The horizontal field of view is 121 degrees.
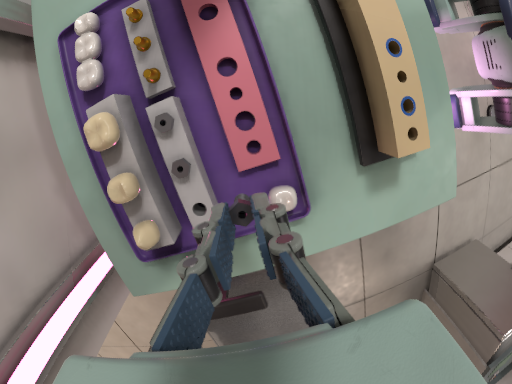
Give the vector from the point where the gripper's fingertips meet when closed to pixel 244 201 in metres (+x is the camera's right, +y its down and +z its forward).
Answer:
(0.001, -0.015, 0.014)

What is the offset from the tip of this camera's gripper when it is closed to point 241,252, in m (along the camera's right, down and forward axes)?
(-0.010, 0.058, 0.145)

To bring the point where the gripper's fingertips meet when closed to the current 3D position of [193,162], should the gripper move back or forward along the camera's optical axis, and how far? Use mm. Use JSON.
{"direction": "forward", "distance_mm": 74}

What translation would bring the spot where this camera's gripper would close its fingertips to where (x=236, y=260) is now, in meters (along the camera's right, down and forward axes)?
(-0.017, 0.070, 0.149)

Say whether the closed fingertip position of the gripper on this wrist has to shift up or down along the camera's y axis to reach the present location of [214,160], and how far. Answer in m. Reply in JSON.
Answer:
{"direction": "up", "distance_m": 0.058}

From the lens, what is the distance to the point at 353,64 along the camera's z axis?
0.229 m

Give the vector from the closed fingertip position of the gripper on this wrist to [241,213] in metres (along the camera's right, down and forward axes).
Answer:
(-0.002, -0.005, 0.023)

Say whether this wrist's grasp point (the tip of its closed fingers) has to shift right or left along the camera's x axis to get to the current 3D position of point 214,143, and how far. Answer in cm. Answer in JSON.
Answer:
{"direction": "left", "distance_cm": 3.7}

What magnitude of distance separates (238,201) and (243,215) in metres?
0.014

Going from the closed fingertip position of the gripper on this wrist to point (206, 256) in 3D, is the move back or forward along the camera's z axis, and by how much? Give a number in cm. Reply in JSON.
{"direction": "back", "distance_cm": 4.6}

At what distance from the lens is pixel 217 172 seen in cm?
27.4

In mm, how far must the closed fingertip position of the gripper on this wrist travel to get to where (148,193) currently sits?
126

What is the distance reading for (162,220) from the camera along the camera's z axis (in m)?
0.248

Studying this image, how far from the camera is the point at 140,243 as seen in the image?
0.218 metres

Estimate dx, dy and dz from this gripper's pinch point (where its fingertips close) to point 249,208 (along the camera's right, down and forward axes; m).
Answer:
(0.004, -0.010, 0.011)

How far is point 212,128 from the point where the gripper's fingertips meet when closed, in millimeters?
134

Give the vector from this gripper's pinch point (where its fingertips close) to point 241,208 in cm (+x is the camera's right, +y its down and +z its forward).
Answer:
(-0.1, -1.0, 1.1)

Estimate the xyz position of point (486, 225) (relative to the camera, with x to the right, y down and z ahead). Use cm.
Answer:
(193.1, 28.1, 136.3)

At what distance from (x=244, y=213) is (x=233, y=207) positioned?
15 millimetres

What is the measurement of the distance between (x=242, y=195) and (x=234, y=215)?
0.090 ft
